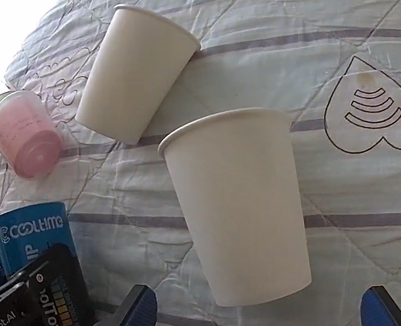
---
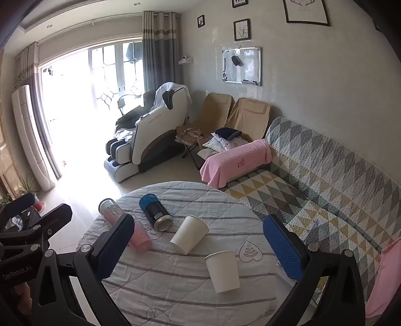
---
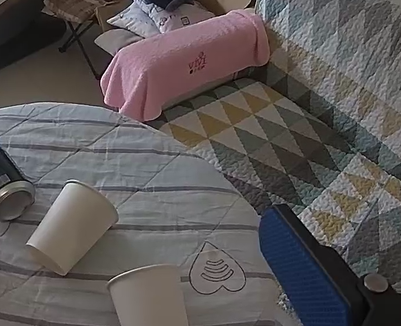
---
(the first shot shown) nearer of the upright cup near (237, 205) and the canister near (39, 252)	The upright cup.
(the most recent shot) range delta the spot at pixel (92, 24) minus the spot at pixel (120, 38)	445 millimetres.
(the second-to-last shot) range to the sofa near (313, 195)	928 millimetres.
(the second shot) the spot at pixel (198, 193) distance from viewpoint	547 millimetres.
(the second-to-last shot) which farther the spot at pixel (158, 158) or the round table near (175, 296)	The spot at pixel (158, 158).
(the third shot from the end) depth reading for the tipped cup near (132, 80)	209 millimetres.
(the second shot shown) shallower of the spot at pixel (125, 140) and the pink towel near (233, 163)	The pink towel near (233, 163).
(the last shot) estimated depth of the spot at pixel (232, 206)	473 millimetres.
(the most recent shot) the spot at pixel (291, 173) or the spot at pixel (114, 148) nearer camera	The spot at pixel (114, 148).
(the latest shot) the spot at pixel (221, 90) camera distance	1248 millimetres.
